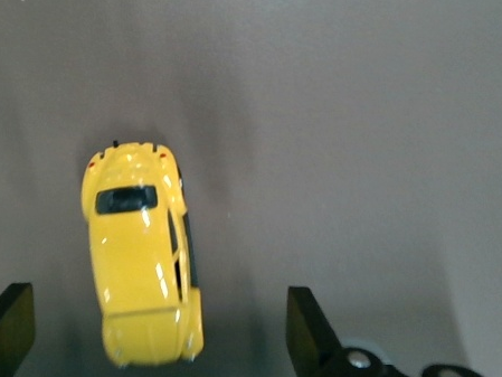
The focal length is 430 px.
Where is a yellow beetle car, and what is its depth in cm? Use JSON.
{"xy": [134, 208], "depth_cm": 18.4}
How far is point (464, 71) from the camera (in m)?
0.198
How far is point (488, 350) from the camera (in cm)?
21.1
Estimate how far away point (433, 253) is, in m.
0.207
